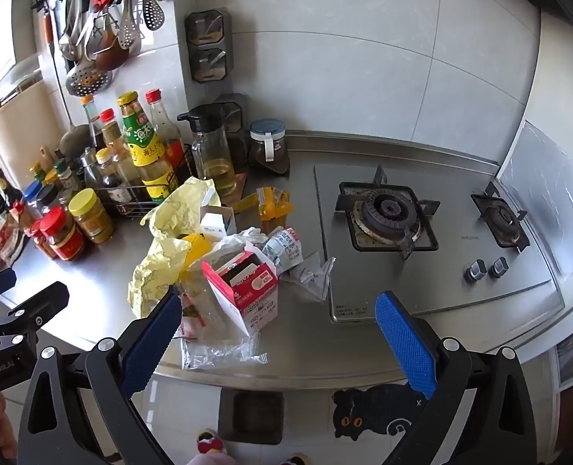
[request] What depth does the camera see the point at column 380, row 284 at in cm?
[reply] 37.6 centimetres
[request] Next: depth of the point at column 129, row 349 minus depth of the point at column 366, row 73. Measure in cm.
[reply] -43.1 centimetres
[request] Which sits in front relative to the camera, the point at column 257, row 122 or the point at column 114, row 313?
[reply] the point at column 114, row 313
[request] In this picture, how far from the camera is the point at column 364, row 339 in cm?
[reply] 32.5 centimetres
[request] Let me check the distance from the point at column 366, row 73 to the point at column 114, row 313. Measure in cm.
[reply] 76.9 centimetres
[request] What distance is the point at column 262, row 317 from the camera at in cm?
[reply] 30.3 centimetres
